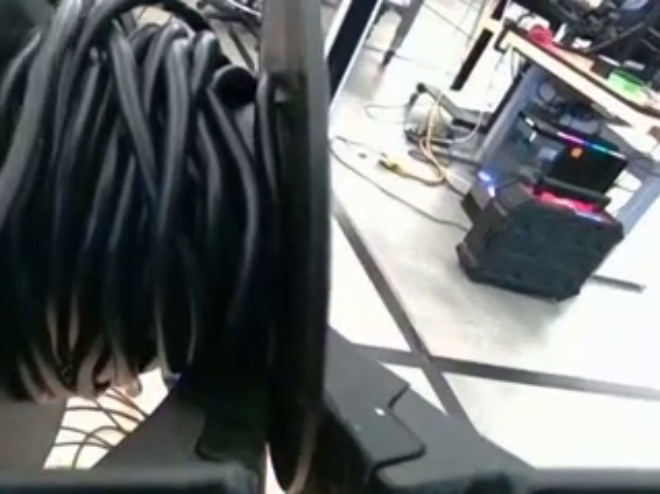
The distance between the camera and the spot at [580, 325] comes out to 2.80m.
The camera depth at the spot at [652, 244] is 3.91m.
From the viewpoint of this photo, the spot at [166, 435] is 0.06m away.
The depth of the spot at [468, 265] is 2.76m.
